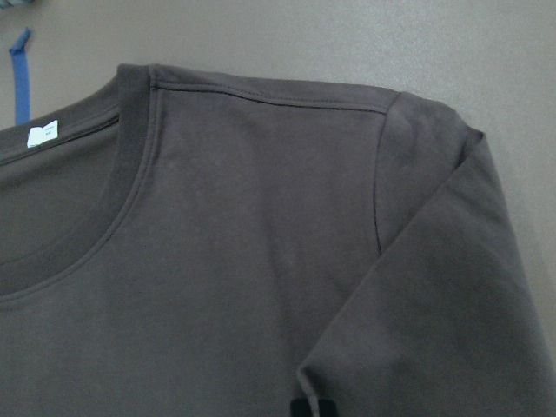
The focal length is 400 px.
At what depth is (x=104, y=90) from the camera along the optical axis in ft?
0.755

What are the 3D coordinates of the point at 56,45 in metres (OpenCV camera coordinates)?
(-0.136, -0.099, 0.245)

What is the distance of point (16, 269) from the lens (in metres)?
0.216

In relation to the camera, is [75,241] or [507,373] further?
[75,241]

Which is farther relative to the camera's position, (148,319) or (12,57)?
(12,57)

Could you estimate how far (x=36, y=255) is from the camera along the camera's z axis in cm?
21.6

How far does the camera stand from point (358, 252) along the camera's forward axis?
18.5 centimetres

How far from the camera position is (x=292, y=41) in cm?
21.8

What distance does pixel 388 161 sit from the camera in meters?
0.193

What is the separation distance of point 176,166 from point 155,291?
65mm

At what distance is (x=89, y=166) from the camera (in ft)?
0.731

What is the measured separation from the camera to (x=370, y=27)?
212mm

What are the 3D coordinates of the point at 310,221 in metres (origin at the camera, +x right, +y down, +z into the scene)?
(0.015, 0.007, 0.193)

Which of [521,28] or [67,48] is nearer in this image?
[521,28]

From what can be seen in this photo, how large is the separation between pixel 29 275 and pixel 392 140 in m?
0.201

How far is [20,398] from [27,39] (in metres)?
0.208

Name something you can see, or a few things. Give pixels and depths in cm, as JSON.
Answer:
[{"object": "sleeve", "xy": [435, 286], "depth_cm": 17.2}]

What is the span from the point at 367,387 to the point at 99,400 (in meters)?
0.126
